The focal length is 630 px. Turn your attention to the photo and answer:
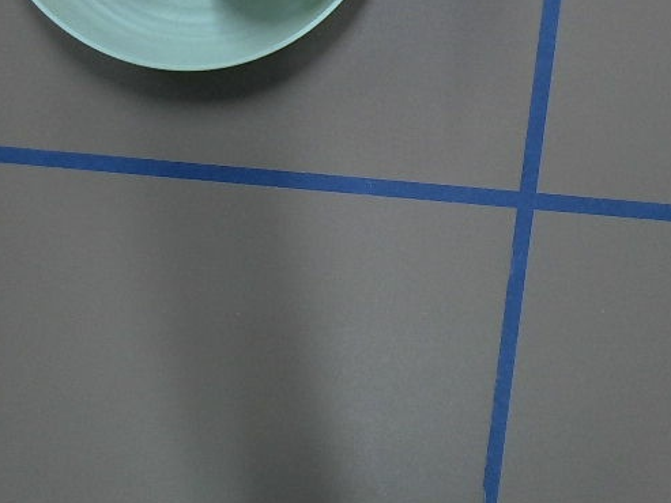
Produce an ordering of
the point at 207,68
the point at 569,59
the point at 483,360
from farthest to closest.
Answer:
the point at 483,360 → the point at 569,59 → the point at 207,68

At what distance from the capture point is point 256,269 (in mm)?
386

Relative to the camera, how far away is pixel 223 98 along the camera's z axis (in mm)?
370

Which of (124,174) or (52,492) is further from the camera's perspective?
(52,492)

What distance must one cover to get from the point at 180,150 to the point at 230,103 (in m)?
0.04

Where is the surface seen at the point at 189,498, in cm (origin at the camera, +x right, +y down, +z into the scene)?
(-9.4, 15.9, 41.1)

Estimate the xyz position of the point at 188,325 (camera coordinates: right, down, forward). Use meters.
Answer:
(-0.091, 0.046, 0.393)

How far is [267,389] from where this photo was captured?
1.305ft

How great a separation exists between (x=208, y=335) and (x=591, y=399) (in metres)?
0.24

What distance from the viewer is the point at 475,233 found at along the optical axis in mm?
379

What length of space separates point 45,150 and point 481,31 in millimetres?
270

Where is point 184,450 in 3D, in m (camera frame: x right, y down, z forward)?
(-0.096, 0.127, 0.405)

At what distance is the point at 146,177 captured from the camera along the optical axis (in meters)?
0.38

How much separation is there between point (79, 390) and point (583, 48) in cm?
37.1

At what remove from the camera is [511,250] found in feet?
1.25

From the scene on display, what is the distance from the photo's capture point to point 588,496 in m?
0.40

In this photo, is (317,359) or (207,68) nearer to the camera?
(207,68)

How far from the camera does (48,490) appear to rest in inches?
16.22

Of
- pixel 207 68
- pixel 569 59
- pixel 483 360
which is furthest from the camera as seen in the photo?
pixel 483 360

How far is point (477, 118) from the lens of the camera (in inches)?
14.51

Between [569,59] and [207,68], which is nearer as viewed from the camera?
[207,68]

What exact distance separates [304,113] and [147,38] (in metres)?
0.10

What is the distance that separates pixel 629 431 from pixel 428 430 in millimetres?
125
